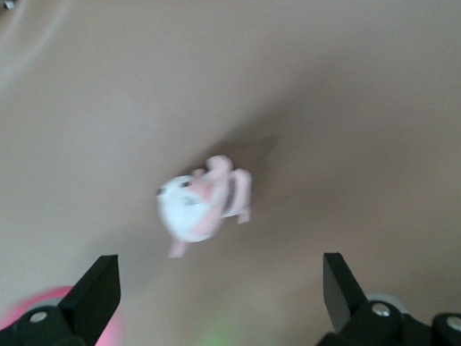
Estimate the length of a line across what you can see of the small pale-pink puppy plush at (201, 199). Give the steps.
Real span: about 10.1 cm
Edges: (188, 175), (217, 229)
Apparent span = sqrt((217 - 188)^2 + (229 - 175)^2) = 61 px
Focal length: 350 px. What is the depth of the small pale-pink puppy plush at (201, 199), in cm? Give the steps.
Distance from the camera = focal length * real span / apparent span = 350 * 10.1 / 61 = 58.0 cm
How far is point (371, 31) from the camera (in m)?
0.54
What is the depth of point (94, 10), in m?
0.61
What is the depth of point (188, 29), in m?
0.59
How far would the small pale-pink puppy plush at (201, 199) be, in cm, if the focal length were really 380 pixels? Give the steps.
Distance from the camera = focal length * real span / apparent span = 380 * 10.1 / 61 = 62.9 cm
